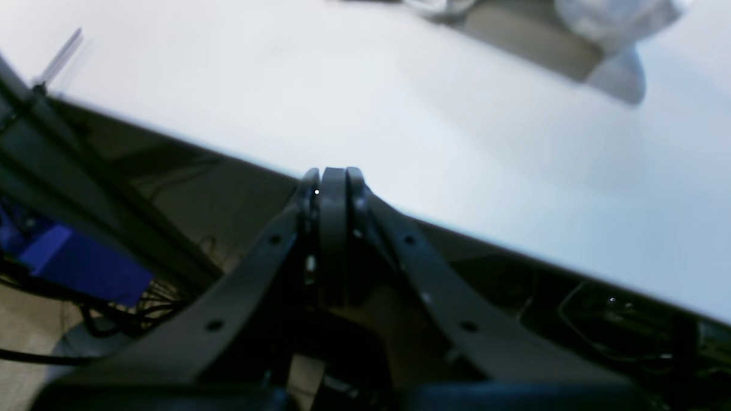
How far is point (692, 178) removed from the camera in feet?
0.76

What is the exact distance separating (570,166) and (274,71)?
8.80 inches

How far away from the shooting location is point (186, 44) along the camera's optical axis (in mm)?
254

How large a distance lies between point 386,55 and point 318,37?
0.184 ft

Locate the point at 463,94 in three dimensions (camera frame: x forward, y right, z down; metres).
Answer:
(0.250, 0.073, -0.083)

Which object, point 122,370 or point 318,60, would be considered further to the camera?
point 318,60

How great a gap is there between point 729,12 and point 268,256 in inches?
18.04

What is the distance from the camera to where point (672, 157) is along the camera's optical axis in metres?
0.24

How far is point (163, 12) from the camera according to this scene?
0.26 m

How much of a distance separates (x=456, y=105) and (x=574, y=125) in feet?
0.29

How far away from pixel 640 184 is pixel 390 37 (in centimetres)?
21.1

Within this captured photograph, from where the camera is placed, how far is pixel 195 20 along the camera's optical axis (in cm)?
26.0

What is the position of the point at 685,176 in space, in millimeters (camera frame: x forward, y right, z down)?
(231, 223, -20)

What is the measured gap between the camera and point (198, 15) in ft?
0.86

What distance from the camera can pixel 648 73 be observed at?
0.867 feet

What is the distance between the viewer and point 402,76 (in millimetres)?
254

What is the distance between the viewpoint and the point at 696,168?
9.19 inches

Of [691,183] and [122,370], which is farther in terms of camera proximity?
[691,183]

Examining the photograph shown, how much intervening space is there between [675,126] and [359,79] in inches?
9.35

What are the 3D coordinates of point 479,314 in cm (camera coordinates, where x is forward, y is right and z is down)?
(6.2, 2.1, 2.0)
